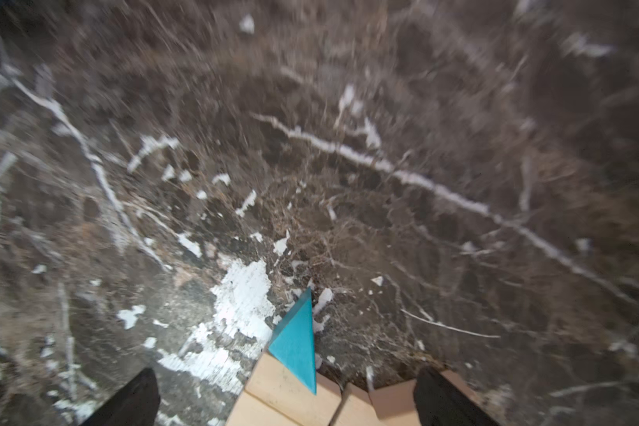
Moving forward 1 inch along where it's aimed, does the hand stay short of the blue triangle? Yes.
